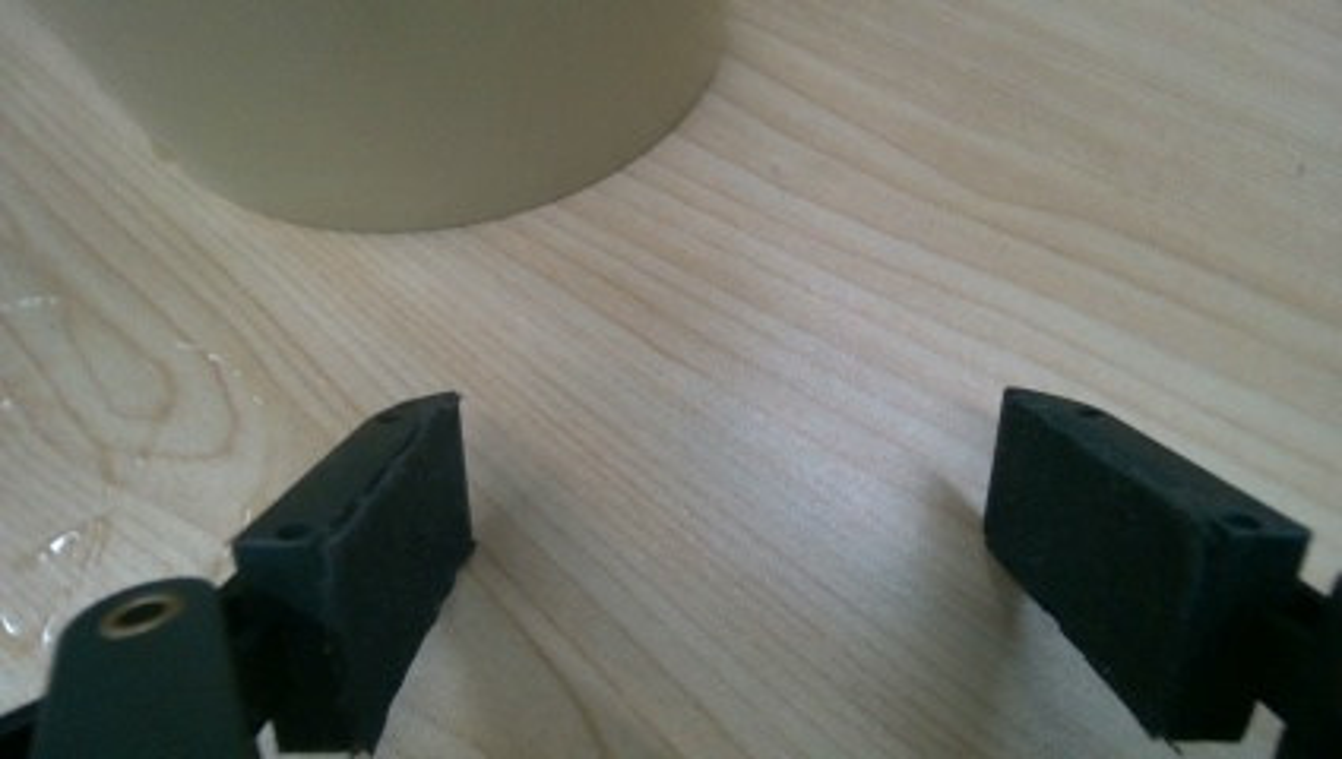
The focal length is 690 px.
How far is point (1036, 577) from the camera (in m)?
0.080
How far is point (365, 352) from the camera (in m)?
0.117
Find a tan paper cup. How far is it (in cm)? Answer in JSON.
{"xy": [362, 115], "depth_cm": 10.4}
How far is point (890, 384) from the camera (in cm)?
11.5
